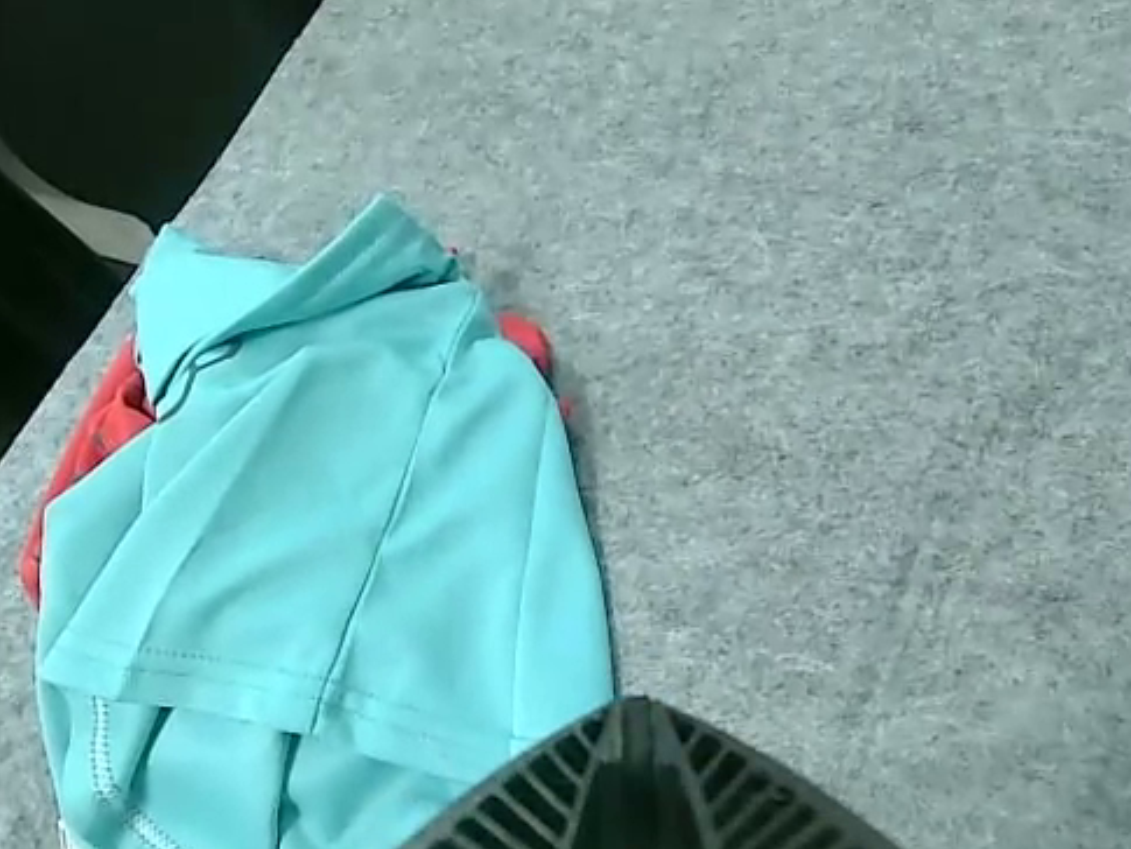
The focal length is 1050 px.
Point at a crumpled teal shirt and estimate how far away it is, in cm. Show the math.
Location: (301, 593)
Opposite edges: (37, 629), (598, 573)
Size in the image = √((598 - 37)² + (629 - 573)²) = 564 px
True size ≈ 17.3 cm
Distance = focal length · true size / size in the image = 1050 · 17.3 / 564 = 32.2 cm
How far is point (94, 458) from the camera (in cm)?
37.4
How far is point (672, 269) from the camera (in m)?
0.384
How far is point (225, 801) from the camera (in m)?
0.323
